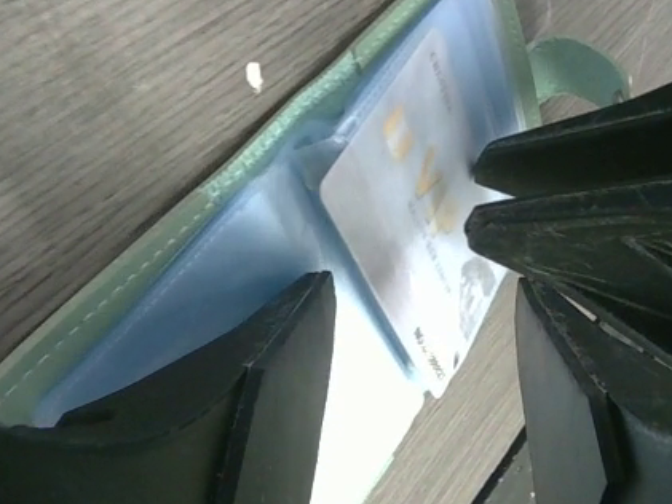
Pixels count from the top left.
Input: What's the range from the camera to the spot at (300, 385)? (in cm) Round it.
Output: 11 cm
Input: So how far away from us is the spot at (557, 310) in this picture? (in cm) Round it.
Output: 12 cm
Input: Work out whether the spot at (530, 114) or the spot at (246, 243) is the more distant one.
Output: The spot at (530, 114)
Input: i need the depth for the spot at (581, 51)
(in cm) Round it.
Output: 20 cm
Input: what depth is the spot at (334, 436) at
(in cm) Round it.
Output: 18 cm
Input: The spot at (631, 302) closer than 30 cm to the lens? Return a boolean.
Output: True
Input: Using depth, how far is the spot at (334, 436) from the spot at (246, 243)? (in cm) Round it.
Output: 6 cm
